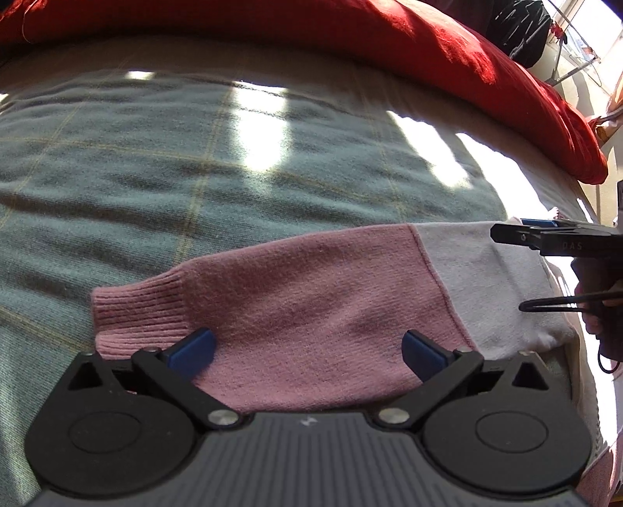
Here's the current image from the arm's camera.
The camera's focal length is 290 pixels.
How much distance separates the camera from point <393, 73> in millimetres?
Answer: 390
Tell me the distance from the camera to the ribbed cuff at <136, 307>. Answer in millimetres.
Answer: 128
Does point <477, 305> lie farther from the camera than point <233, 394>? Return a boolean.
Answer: True
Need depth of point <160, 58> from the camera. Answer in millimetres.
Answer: 264
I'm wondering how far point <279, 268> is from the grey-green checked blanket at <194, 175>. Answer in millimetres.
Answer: 95
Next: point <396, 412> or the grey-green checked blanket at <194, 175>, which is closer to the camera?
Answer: point <396, 412>
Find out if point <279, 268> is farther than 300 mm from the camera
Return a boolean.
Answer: False
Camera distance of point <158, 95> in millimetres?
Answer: 226
